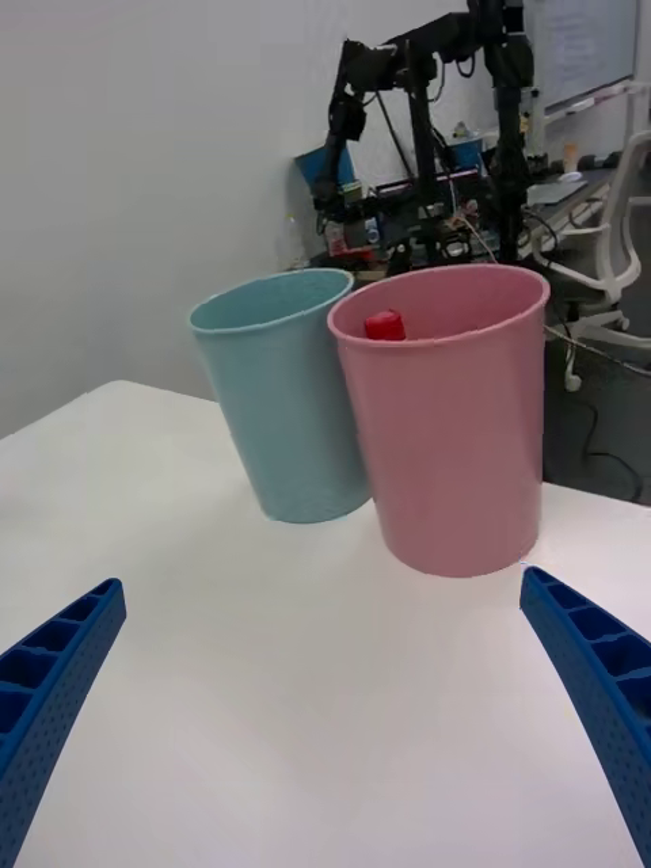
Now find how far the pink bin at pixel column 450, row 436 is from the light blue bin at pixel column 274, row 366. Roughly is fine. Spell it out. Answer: Sixteen centimetres.
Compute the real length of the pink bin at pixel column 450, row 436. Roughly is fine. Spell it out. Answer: Twenty-six centimetres.
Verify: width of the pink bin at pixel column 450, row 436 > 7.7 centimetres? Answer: Yes.
